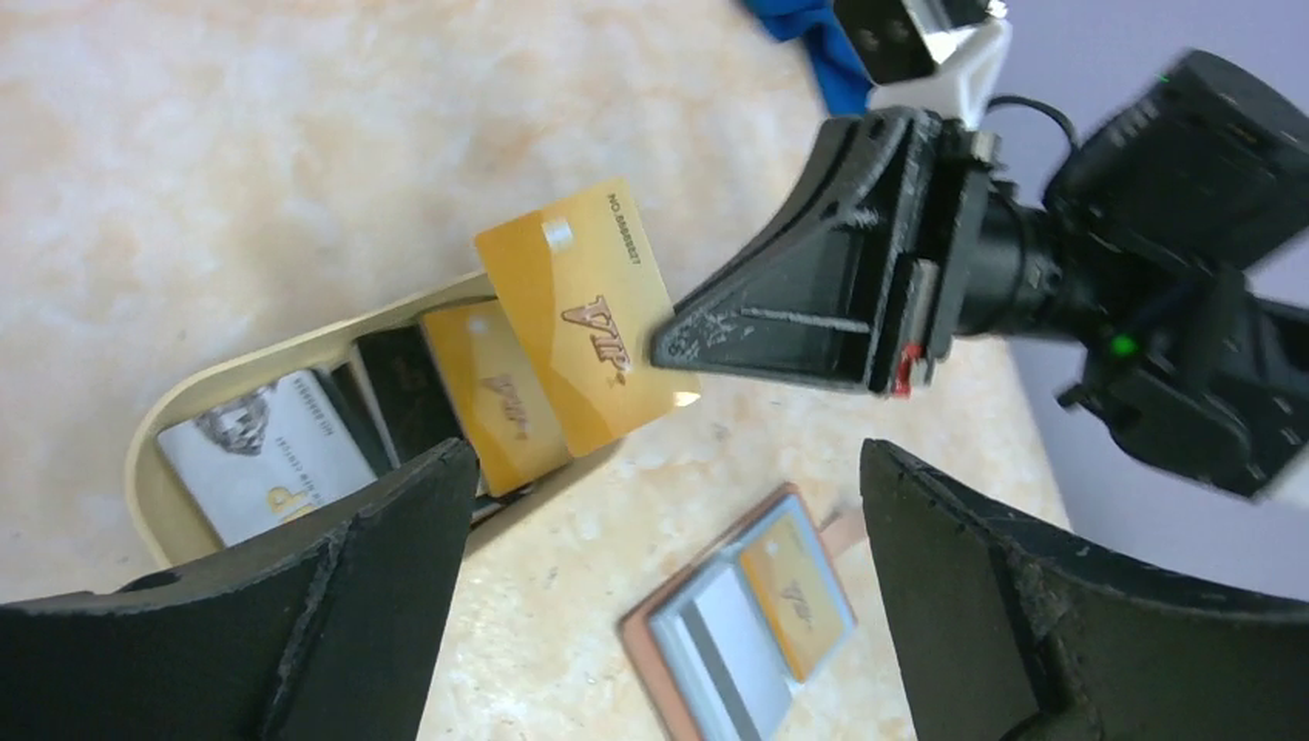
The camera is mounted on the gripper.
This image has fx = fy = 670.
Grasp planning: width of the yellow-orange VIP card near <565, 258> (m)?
roughly 0.051 m
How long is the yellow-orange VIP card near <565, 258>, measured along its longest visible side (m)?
roughly 0.080 m
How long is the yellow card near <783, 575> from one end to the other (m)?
roughly 0.084 m
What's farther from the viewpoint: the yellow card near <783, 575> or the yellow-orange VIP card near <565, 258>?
the yellow card
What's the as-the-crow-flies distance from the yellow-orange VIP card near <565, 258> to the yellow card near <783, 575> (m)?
roughly 0.256 m
